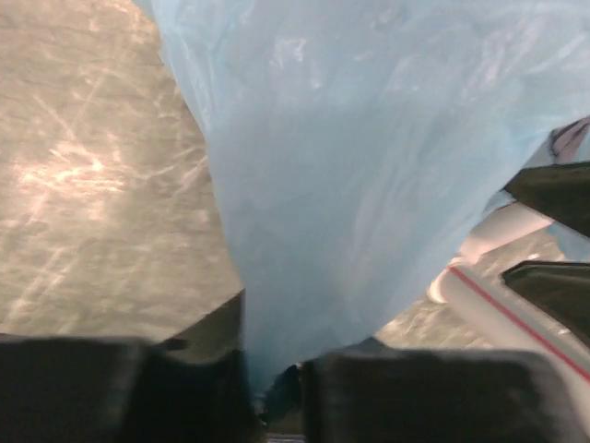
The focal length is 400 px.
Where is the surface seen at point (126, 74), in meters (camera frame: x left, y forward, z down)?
(0.086, 0.206, -0.075)

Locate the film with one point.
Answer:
(358, 138)

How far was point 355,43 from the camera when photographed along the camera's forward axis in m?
0.175

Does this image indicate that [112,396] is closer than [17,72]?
Yes

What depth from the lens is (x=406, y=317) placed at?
315mm

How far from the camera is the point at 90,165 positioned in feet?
0.716

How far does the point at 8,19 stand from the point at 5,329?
174 millimetres

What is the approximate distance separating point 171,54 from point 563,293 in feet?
0.666

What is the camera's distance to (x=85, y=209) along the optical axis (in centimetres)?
22.6

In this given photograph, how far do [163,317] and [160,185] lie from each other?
0.092m

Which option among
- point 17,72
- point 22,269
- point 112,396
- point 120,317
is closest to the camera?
point 112,396

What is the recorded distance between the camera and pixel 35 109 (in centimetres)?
20.2

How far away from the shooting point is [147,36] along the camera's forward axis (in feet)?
0.660

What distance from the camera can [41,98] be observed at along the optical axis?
0.201 m

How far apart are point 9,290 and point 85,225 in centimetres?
6.0

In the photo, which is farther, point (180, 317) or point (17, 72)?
point (180, 317)

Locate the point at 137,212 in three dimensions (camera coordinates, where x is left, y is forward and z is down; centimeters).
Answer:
(9.1, 23.4, -0.5)

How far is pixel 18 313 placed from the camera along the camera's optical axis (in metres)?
0.241
